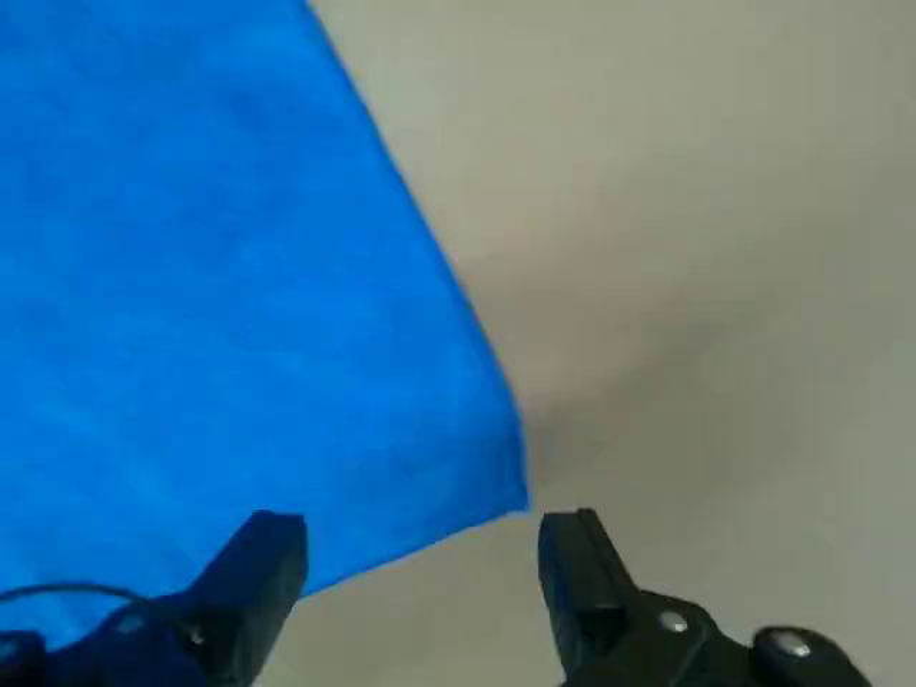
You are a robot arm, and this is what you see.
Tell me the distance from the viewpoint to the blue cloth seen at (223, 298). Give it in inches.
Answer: About 8.6 inches
